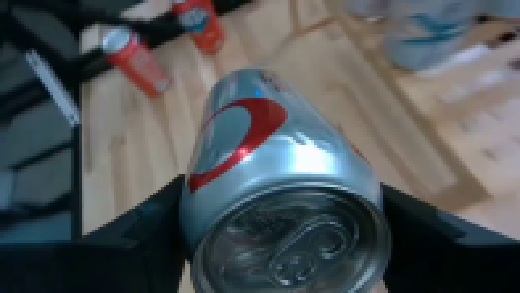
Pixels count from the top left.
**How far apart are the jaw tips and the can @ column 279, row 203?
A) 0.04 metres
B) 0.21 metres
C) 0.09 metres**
A) 0.04 metres

